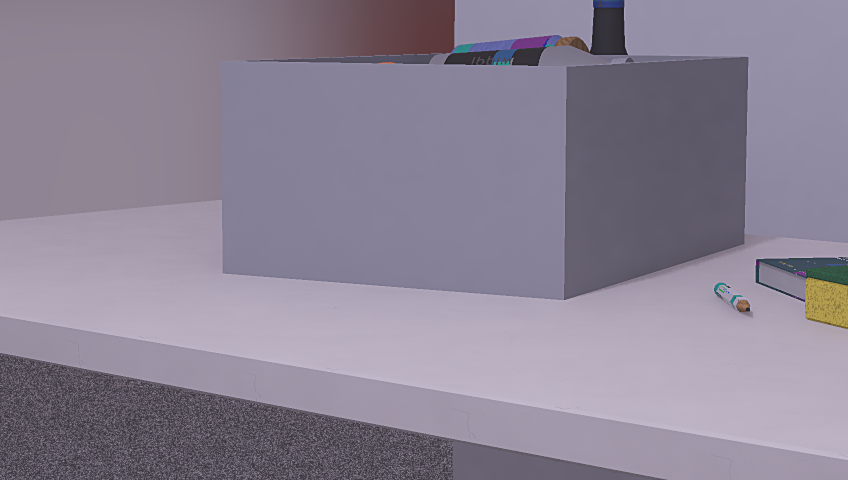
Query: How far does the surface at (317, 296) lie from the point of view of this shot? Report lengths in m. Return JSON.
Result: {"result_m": 1.43}
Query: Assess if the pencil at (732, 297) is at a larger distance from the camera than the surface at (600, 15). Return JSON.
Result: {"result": false}
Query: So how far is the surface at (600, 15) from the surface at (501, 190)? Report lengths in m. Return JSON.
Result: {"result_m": 0.46}
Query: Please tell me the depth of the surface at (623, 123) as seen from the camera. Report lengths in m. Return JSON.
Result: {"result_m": 1.49}
